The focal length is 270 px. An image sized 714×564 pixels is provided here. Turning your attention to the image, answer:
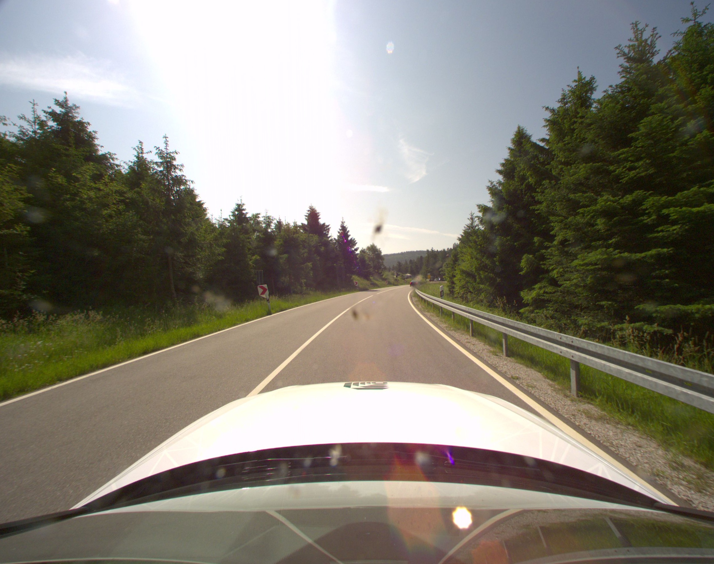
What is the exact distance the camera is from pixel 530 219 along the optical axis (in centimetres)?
1732

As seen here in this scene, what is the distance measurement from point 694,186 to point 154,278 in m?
20.5

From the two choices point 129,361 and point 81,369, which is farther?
point 129,361

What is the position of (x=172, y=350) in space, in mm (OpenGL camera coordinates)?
(-4717, -1717, -6644)

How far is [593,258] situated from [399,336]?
6020mm

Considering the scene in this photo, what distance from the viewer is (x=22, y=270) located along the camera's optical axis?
945cm

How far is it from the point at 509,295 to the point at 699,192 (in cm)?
1358

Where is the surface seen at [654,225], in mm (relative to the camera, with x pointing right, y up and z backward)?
(8041, 1502, -7342)

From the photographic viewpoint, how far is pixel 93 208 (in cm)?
1179

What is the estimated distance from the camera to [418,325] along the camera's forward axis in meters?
9.18

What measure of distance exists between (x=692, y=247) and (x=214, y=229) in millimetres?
25751

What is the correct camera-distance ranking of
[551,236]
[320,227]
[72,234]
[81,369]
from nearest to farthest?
[81,369]
[72,234]
[551,236]
[320,227]

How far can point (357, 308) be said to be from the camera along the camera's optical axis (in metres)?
14.8

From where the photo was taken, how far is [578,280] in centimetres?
912

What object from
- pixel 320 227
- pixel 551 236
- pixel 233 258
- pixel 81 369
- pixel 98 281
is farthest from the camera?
pixel 320 227

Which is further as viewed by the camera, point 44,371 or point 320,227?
point 320,227

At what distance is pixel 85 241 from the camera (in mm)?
12165

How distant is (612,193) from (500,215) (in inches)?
344

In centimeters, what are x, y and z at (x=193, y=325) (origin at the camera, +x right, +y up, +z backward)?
(-603, -159, -958)

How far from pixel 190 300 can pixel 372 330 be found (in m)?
13.8

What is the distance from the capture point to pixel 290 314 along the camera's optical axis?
43.5 ft

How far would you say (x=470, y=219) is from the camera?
33.2 m

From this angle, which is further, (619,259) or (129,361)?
(619,259)
